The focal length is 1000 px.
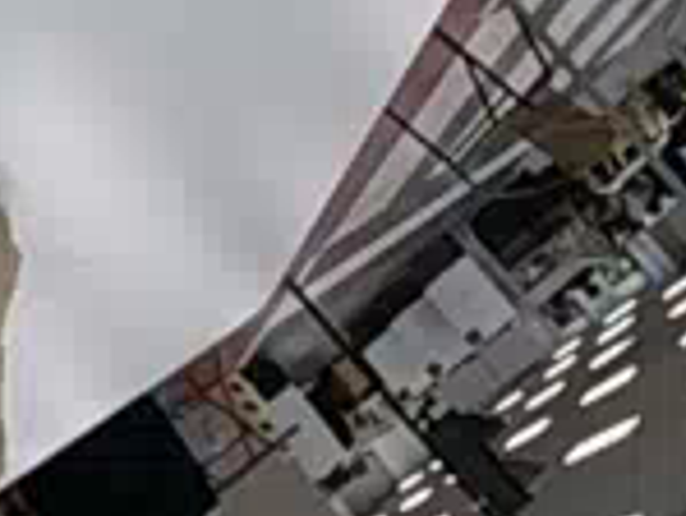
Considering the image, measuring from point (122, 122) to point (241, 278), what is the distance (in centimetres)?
46.8

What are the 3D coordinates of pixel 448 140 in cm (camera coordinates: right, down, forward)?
(57.0, -63.7, 535.7)

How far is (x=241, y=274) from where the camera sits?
924mm

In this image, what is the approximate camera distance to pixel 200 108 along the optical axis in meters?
0.529

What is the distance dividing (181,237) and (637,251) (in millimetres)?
9049

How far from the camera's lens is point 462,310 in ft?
29.801

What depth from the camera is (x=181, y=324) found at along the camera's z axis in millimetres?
942

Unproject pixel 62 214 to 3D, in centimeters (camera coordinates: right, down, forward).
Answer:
(-14.6, -2.3, 52.0)

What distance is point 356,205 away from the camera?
5335 mm

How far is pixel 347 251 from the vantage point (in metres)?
6.391

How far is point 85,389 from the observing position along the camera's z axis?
34.96 inches

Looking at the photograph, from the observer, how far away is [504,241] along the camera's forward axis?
929.5 cm

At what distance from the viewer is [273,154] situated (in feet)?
2.258

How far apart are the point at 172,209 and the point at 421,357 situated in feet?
28.089

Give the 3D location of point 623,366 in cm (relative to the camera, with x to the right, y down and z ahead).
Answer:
(259.9, 99.4, 926.8)
